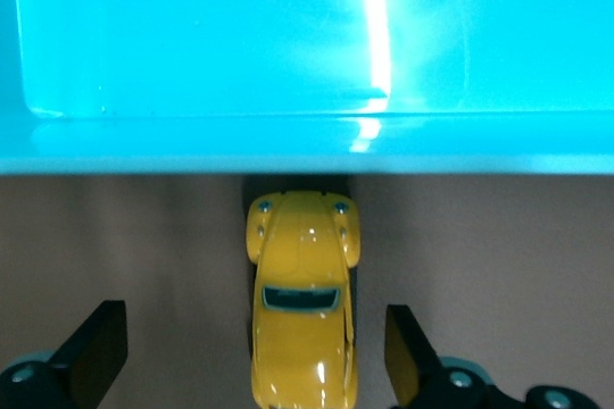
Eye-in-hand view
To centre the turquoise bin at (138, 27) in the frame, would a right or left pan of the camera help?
left
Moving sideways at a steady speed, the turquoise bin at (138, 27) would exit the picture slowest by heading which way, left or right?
right
